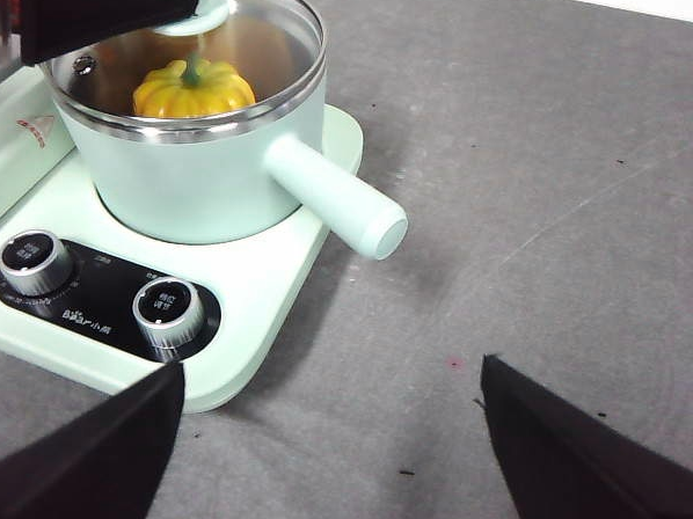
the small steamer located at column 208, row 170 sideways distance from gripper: 7 centimetres to the left
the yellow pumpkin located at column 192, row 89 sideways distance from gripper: 9 centimetres to the left
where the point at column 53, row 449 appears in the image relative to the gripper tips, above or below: Below
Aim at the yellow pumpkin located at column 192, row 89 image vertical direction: Up
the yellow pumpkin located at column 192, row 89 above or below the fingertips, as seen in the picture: Above
